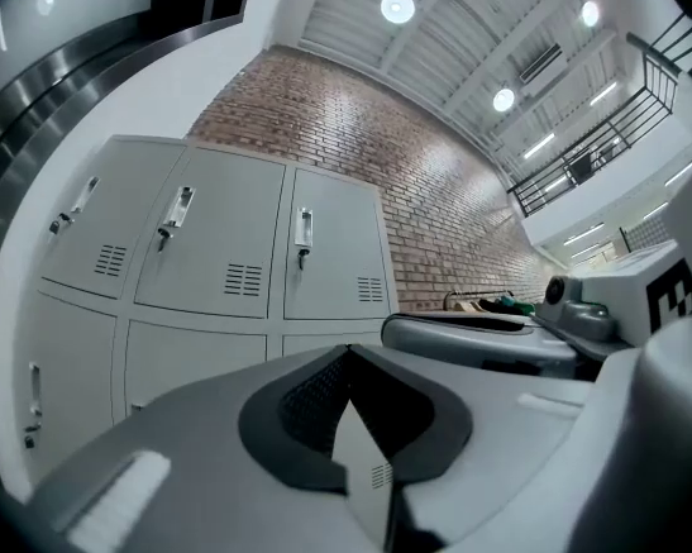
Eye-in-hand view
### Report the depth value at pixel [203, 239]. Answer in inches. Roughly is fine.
13

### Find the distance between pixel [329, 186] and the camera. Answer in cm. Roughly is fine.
53

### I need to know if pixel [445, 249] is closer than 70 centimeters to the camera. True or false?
false

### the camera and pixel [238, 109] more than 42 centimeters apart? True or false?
true

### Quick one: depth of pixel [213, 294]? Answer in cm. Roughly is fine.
32

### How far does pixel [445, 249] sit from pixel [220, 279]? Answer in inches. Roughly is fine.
61

